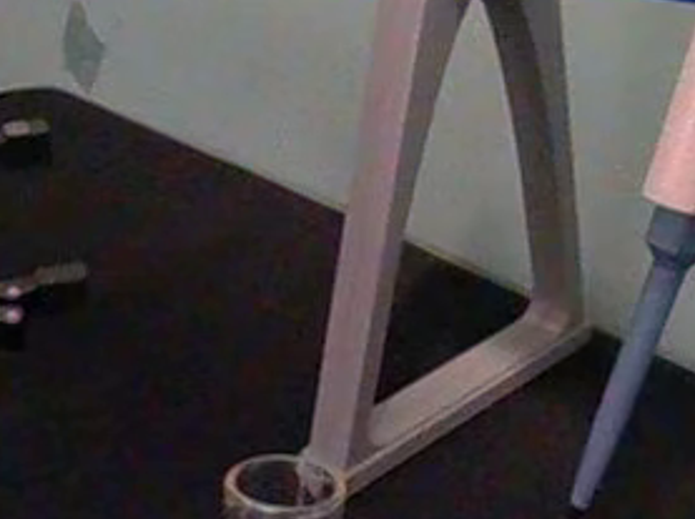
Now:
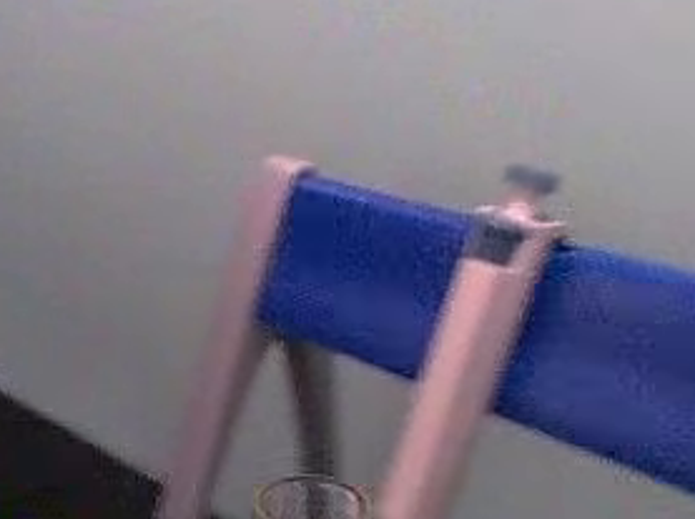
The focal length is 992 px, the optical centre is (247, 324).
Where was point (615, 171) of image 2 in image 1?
out of view
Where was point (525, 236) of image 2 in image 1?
out of view
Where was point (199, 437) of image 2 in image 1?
[382, 132]
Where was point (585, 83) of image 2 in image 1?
out of view
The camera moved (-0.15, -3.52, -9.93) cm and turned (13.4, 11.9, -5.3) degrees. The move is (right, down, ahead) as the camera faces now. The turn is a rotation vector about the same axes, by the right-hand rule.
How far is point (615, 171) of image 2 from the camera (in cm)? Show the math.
Match in image 1: out of view, so can't triangulate
Estimated depth ≈ 44.6 cm
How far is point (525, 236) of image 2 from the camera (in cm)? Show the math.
Match in image 1: out of view, so can't triangulate
Estimated depth ≈ 33.6 cm
